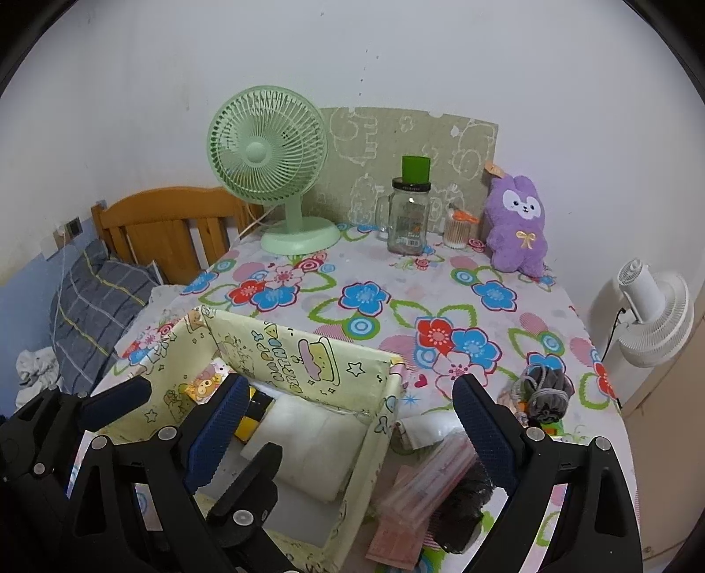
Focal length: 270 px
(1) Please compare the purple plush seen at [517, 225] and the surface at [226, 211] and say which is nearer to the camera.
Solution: purple plush seen at [517, 225]
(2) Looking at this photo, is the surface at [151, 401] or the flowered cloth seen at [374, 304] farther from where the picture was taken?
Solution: flowered cloth seen at [374, 304]
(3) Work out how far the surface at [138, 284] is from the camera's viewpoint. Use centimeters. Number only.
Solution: 72.4
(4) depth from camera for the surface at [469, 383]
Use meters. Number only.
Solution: 0.100
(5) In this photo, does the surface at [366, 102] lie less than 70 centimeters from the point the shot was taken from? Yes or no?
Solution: yes
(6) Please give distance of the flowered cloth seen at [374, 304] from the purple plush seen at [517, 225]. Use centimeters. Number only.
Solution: 32.4
